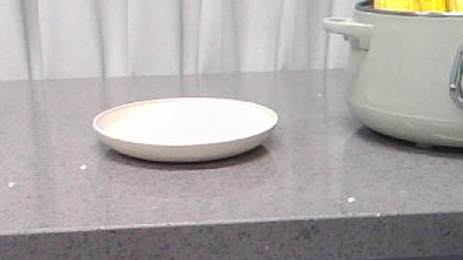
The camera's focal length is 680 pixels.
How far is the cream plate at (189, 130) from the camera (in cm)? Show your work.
True size ≈ 18.6 cm
Edge pixels: (95, 130), (272, 130)
Size in pixels = 272 − 95 = 177 px
Distance = focal length × true size / size in pixels = 680 × 18.6 / 177 = 71.5 cm
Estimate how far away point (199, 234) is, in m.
0.537
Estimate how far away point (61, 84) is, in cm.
108.2
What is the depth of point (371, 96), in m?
0.700
